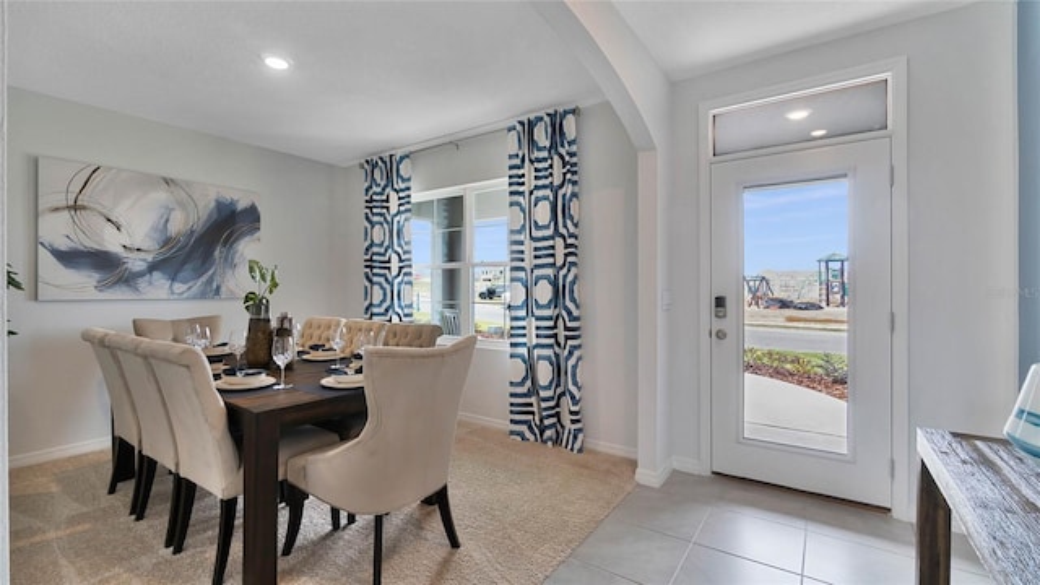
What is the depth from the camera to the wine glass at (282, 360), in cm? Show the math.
Opposite edges: (283, 335), (283, 389)
Real size across the line of sight ≈ 24.7 cm
Size in pixels = 389 - 335 = 54 px
Focal length ≈ 450 px
Depth = focal length × real size / size in pixels = 450 × 24.7 / 54 = 205.8 cm
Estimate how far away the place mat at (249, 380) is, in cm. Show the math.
Opposite edges: (215, 384), (276, 380)
Real size across the line of sight ≈ 26.9 cm
Size in pixels = √((276 - 215)² + (384 - 380)²) = 61 px
Depth = focal length × real size / size in pixels = 450 × 26.9 / 61 = 198.4 cm
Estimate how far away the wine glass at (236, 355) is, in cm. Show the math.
Opposite edges: (237, 330), (237, 375)
Real size across the line of sight ≈ 24.1 cm
Size in pixels = 375 - 330 = 45 px
Depth = focal length × real size / size in pixels = 450 × 24.1 / 45 = 241.0 cm
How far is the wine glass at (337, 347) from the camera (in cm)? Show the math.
Opposite edges: (340, 323), (334, 370)
Real size across the line of sight ≈ 27.0 cm
Size in pixels = √((340 - 334)² + (370 - 323)²) = 47 px
Depth = focal length × real size / size in pixels = 450 × 27.0 / 47 = 258.5 cm
